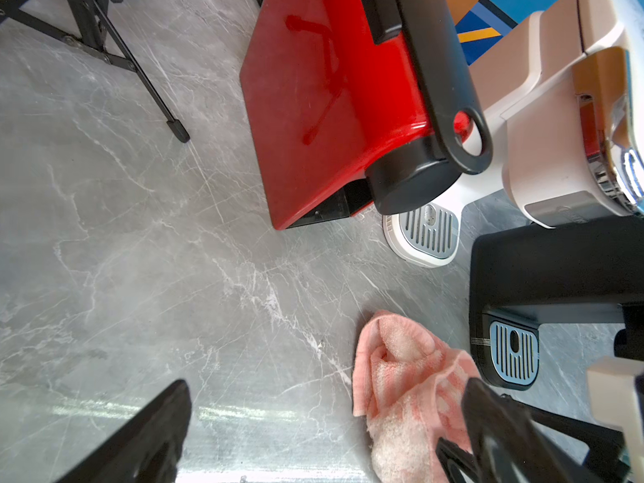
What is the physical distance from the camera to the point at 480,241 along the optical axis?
0.422 meters

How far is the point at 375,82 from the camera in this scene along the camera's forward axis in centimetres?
15.4

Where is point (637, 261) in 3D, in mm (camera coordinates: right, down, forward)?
(303, 18, 260)

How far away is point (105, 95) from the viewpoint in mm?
261

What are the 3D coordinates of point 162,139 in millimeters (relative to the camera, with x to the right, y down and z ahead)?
(-155, -93, 274)

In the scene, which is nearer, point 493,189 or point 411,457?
point 411,457

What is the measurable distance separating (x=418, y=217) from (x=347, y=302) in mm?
141

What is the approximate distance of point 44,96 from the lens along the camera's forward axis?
24.2 centimetres

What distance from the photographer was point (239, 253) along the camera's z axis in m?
0.281

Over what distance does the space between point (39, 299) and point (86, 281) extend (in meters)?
0.029

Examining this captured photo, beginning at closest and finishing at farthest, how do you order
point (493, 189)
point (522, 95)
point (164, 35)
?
point (522, 95) < point (164, 35) < point (493, 189)

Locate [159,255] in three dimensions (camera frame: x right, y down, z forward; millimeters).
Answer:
(-145, 11, 254)

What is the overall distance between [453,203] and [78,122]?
423 mm

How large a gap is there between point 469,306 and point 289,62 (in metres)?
0.372

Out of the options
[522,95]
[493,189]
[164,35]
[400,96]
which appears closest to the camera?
[400,96]

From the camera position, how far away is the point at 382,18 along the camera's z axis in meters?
0.147

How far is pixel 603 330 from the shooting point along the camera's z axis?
52.6 centimetres

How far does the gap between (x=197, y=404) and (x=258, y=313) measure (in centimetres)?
8.5

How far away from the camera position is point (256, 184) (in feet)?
0.992

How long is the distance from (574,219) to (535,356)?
0.910 feet

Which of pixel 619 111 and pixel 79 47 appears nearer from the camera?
pixel 619 111

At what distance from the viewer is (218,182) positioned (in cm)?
28.7
